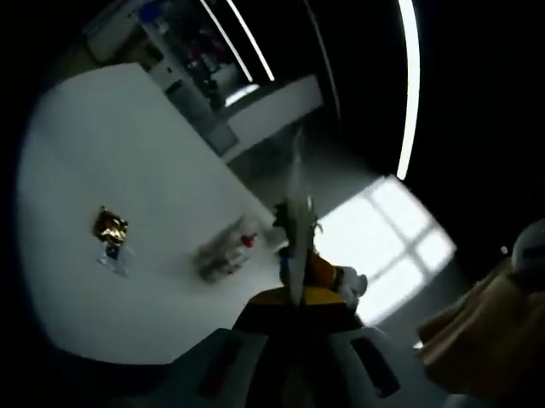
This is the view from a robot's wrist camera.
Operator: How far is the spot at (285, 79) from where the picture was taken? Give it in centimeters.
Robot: 242.3 cm
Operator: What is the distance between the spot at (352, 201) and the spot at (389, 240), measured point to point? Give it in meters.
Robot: 0.809 m
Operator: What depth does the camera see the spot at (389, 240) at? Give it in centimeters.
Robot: 220.4 cm
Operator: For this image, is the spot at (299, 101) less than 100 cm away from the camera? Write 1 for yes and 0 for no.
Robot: 0
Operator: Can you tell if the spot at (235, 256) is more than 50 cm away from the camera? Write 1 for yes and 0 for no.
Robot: 0
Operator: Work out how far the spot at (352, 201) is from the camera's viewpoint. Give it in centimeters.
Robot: 262.2 cm
